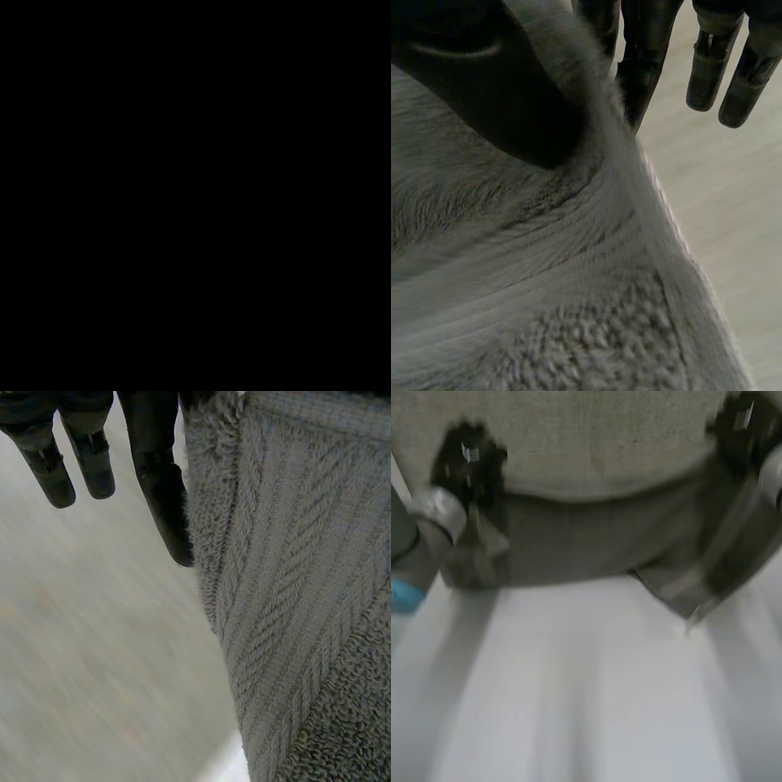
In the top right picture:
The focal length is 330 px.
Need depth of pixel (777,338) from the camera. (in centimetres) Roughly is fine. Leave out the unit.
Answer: 47
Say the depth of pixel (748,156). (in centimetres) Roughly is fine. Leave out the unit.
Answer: 50
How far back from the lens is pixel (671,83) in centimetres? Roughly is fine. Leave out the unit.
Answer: 54
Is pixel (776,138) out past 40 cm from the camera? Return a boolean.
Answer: True
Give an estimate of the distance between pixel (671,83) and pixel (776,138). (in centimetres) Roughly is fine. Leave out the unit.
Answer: 19
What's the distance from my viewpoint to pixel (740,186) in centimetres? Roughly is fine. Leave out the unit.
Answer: 50
